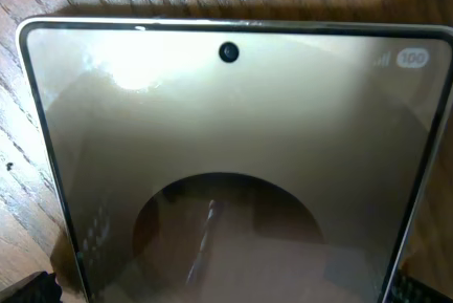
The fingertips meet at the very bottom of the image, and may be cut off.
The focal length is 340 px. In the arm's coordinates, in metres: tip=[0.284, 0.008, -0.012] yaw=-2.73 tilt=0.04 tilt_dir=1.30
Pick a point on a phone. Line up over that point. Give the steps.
Phone: at (243, 132)
Going straight down, the gripper lands at: (229, 294)
Gap right in the picture ≈ 0.002 m
Gap up in the picture ≈ 0.049 m
Picture right, in the arm's axes = (cos(yaw), sin(yaw)) = (cos(-2.73), sin(-2.73)) = (-0.916, -0.400)
Picture up, in the arm's axes = (-sin(yaw), cos(yaw)) = (0.400, -0.916)
Move = gap right * picture right + gap up * picture up = 0.002 * (-0.916, -0.400) + 0.049 * (0.400, -0.916) = (0.018, -0.046) m
Goal = tip + move = (0.284, 0.008) + (0.018, -0.046) = (0.302, -0.038) m
Distance to move = sqrt(0.018^2 + (-0.046)^2) = 0.049 m
Already lined up (within 0.02 m)? 0.049 >= 0.02, so no
